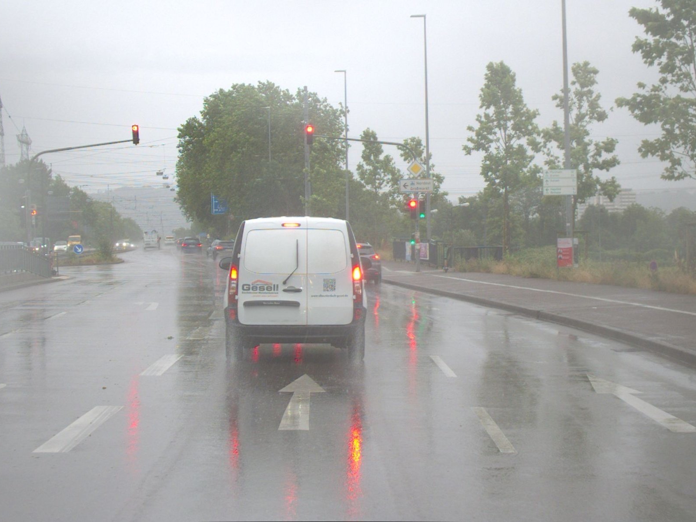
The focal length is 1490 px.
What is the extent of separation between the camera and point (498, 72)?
60.7 metres

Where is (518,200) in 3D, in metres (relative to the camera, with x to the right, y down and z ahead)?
(6.89, -2.43, 60.22)

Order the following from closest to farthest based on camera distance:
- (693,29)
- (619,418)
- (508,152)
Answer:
(619,418) < (693,29) < (508,152)

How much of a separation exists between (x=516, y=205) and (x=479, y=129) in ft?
11.1

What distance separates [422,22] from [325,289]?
162 ft

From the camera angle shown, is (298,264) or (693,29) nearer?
(298,264)

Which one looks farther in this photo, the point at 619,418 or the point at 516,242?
the point at 516,242

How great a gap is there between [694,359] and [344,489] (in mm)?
4670

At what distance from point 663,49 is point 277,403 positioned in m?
20.5

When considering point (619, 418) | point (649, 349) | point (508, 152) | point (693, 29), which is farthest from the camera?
point (508, 152)

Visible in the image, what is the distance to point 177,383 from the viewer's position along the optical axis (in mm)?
17492

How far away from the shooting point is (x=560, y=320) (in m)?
27.0

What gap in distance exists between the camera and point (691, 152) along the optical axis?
117 feet

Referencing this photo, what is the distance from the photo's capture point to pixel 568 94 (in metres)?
49.3

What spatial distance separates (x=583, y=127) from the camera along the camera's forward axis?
48923 mm

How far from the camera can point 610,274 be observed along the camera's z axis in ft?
134

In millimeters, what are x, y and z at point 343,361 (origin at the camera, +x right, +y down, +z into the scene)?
(-55, 1187, 17715)

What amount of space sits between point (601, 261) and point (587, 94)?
19.7 ft

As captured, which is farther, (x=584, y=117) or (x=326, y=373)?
(x=584, y=117)

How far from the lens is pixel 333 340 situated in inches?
705

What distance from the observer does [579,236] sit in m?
44.3

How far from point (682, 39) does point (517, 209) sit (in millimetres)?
24413

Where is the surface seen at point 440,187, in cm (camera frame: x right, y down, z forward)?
(414, -327, 6651)
